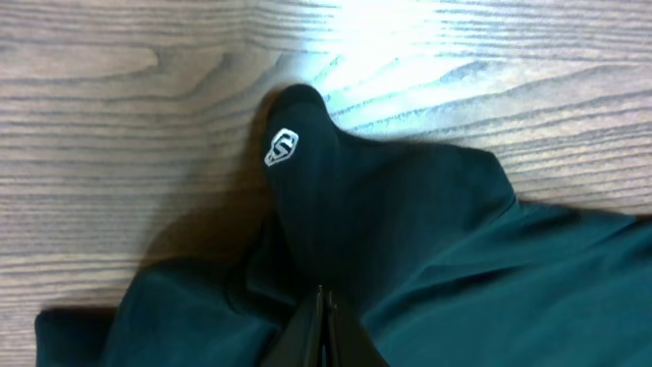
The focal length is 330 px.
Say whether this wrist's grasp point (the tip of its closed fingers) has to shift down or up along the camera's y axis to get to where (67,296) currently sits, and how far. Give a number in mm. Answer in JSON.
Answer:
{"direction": "down", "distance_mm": 40}

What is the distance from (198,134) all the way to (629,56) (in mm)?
264

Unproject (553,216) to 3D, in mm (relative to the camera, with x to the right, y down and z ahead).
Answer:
(158, 22, 229)

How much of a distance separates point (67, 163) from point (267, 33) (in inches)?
5.41

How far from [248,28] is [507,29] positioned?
0.15 meters

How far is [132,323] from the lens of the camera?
20.5 centimetres

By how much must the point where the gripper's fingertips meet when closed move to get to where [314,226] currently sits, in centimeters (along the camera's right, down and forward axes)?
(-0.7, -0.7, 11.1)

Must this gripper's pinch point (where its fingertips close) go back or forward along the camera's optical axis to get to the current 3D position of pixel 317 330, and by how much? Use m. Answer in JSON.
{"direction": "back", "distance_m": 0.023}

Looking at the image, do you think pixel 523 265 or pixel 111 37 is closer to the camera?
pixel 111 37

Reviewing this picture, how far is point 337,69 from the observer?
18.8 cm

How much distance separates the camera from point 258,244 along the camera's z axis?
212 millimetres

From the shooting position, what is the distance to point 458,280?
236 mm

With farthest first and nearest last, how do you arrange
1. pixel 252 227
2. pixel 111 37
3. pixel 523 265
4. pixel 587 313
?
pixel 587 313, pixel 523 265, pixel 252 227, pixel 111 37

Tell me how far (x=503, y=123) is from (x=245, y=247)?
0.601 ft

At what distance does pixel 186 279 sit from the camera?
0.20 meters

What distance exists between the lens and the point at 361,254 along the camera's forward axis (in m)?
0.21

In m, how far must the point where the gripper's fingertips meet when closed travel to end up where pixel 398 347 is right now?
0.18

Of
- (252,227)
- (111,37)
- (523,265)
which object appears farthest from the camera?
(523,265)

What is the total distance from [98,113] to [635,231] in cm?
36.3

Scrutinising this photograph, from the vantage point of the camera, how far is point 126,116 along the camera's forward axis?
0.606 ft

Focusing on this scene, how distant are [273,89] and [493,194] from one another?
0.500 ft

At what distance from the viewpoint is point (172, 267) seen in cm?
20.8

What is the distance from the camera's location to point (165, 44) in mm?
175

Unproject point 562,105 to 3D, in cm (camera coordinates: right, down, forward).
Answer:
(14.9, -5.0, 20.7)

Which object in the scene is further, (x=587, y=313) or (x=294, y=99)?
(x=587, y=313)

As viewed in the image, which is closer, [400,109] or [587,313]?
[400,109]

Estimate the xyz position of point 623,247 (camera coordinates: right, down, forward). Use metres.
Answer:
(0.218, 0.046, 0.241)
